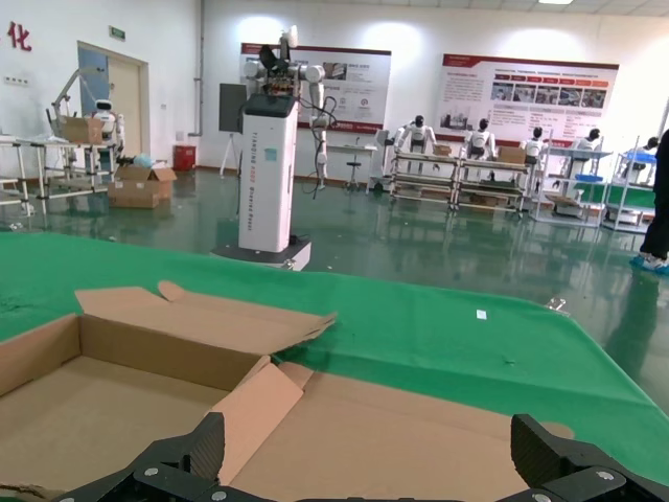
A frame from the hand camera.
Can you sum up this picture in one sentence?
An open cardboard box sits on a green-covered table in a large workshop with several robots in the background.
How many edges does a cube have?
Twelve edges
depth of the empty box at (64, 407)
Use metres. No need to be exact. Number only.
0.4
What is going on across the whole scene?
In the foreground, dark gripper parts reach in near an open cardboard box on a green covering. Behind it, a tall white robot with arms stands on a shiny green floor. Further back are racks, more robots and big posters on a white wall.
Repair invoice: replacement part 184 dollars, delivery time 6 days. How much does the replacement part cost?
The replacement part costs 184 dollars.
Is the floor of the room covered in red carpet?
No, it's shiny and green.
